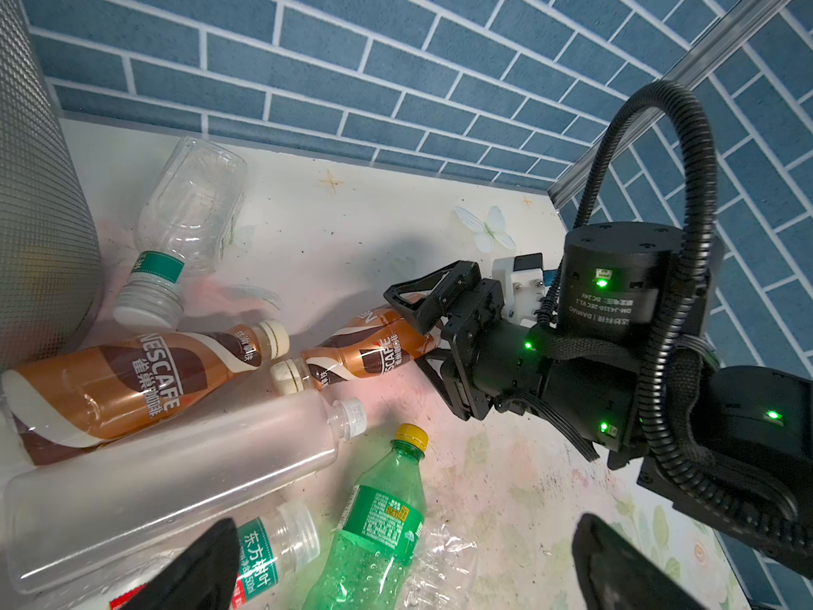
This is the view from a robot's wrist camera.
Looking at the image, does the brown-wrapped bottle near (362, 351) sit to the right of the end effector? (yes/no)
no
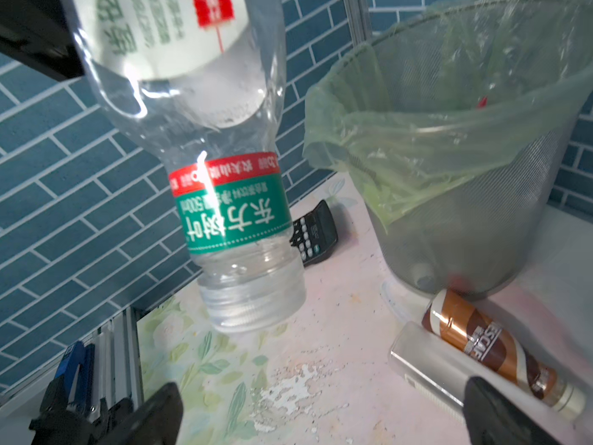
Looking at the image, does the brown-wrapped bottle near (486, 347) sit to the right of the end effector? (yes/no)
yes
